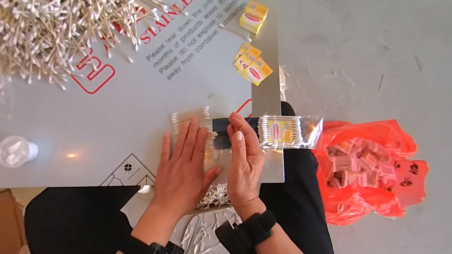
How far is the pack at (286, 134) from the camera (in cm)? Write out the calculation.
Opposite edges: (257, 130), (322, 130)
True size ≈ 12.3 cm
Apparent size = 322 - 257 = 65 px
Focal length ≈ 190 px
Distance from the camera = focal length · true size / apparent size = 190 · 12.3 / 65 = 36.0 cm
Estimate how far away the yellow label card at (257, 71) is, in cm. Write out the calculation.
Opposite edges: (247, 80), (265, 63)
True size ≈ 5.0 cm
Apparent size = √((265 - 247)² + (80 - 63)²) = 25 px
Distance from the camera = focal length · true size / apparent size = 190 · 5.0 / 25 = 38.0 cm
